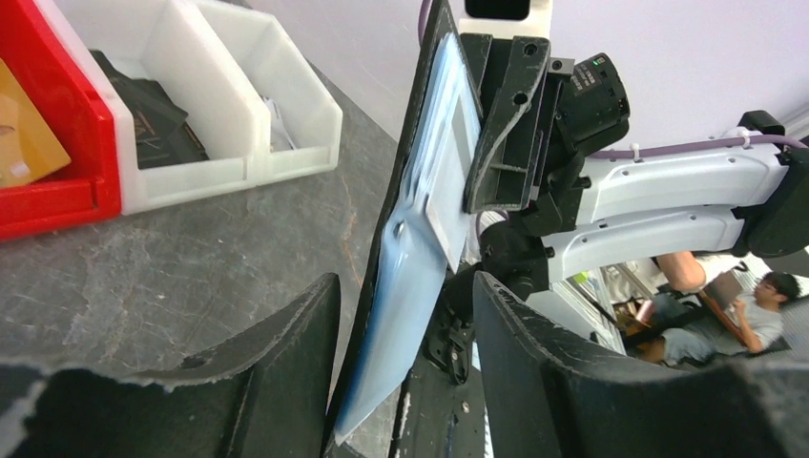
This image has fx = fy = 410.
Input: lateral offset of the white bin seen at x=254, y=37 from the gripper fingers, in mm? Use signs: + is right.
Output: -170
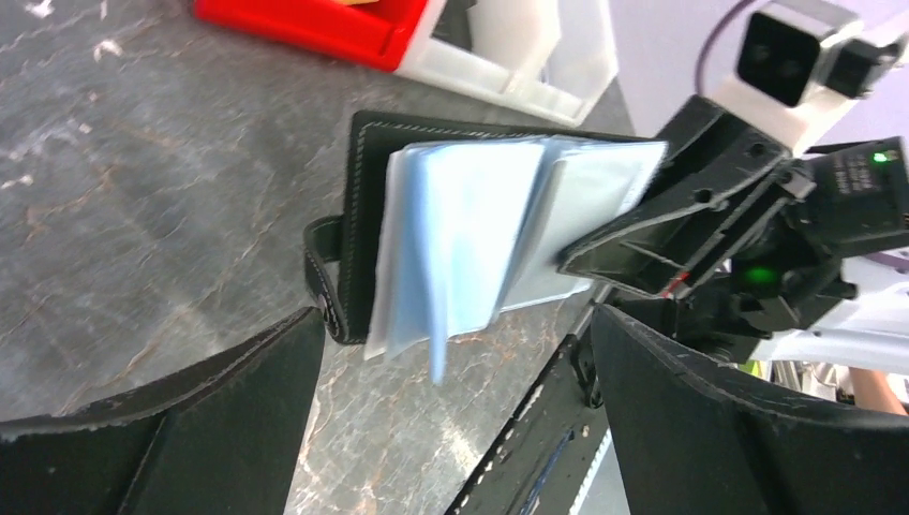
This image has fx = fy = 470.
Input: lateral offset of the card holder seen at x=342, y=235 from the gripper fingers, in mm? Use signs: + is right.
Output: -41
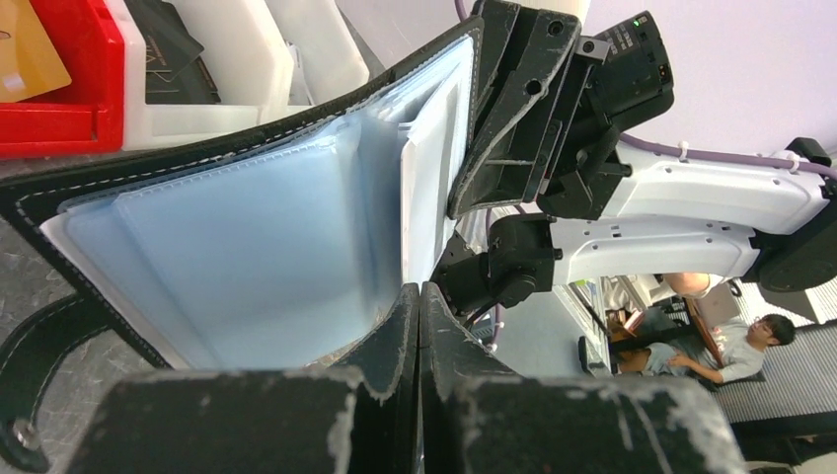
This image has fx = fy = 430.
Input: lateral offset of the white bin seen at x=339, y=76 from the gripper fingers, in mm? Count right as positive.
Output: -87
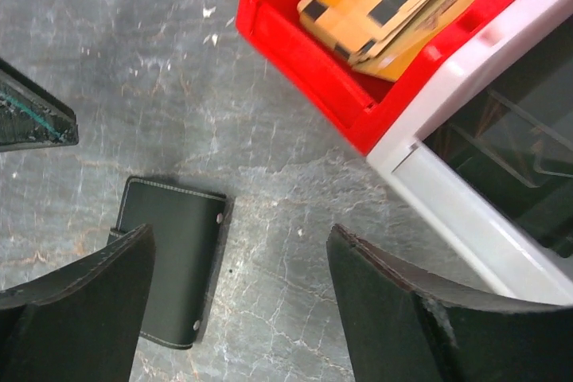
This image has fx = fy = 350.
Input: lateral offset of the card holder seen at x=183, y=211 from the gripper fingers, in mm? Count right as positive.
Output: -39
